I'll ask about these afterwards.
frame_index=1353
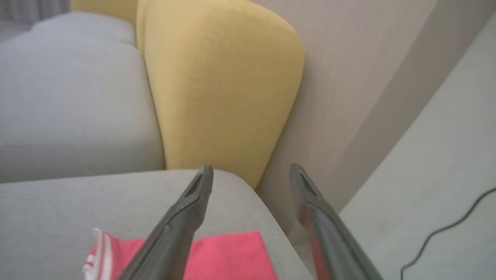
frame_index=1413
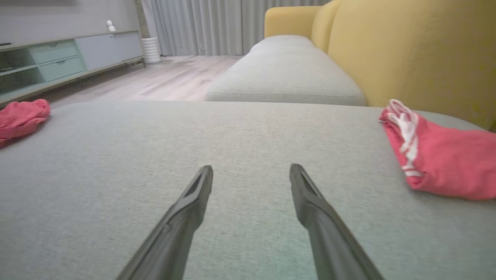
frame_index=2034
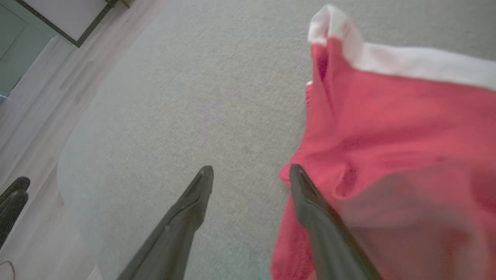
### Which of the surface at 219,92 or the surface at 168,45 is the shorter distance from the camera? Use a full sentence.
When the surface at 219,92 and the surface at 168,45 are compared by distance to the camera, the closer is the surface at 219,92.

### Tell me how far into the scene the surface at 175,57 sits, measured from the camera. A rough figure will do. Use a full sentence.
The scene depth at the surface at 175,57 is 293 mm.

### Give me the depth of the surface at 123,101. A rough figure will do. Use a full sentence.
The surface at 123,101 sits 317 mm from the camera.

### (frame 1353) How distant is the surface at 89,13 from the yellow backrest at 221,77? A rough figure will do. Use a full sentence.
A string stretched from the yellow backrest at 221,77 to the surface at 89,13 would measure 2255 mm.

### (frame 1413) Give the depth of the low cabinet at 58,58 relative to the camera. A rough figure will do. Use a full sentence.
In camera coordinates, the low cabinet at 58,58 has a depth of 1715 mm.

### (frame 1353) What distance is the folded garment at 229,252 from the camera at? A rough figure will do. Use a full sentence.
Measured from the camera, the folded garment at 229,252 is 234 mm away.

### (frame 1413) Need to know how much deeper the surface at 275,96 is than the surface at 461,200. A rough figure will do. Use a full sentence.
The range offset of the surface at 275,96 beyond the surface at 461,200 is 441 mm.

